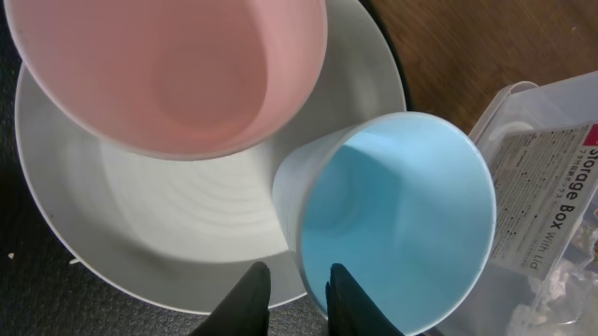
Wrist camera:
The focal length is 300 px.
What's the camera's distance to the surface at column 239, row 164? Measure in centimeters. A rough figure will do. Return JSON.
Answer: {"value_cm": 17}
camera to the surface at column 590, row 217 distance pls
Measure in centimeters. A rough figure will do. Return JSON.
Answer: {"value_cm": 12}
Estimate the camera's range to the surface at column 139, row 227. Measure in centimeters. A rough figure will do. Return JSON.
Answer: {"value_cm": 16}
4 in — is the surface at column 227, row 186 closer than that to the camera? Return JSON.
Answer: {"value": false}
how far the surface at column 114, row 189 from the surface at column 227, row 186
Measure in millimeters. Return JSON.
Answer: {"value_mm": 56}
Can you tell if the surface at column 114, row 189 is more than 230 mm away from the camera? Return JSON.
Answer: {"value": false}
